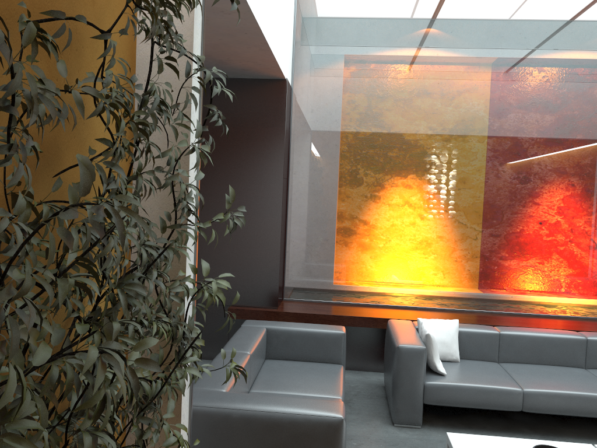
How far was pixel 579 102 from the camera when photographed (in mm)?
5542

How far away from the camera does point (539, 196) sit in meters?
5.63

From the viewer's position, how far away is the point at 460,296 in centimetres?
575

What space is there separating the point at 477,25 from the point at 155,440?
538cm

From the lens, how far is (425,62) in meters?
5.67

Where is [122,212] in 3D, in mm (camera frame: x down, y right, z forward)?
(-28, -418, 1225)

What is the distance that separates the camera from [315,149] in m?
5.82

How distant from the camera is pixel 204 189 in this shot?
17.9 feet

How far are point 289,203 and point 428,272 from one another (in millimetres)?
1736

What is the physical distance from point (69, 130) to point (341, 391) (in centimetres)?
280

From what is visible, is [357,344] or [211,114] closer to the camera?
[211,114]

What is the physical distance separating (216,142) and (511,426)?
3.81 m

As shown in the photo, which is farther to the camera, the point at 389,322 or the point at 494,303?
the point at 494,303

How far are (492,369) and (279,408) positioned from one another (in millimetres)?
2446

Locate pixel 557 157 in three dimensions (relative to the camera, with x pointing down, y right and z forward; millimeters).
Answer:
(-715, 2795, 5588)

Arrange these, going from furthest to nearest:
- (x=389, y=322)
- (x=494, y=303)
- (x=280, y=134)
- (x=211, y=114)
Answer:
(x=494, y=303) > (x=280, y=134) > (x=389, y=322) > (x=211, y=114)

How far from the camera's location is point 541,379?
422cm

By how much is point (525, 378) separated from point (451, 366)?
59cm

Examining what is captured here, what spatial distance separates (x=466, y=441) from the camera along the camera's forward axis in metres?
3.59

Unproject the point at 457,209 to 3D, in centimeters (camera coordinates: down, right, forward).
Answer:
(-16, 176, 571)

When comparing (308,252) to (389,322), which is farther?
(308,252)

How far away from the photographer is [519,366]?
15.0 ft

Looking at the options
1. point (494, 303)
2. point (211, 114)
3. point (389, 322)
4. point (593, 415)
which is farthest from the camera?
point (494, 303)
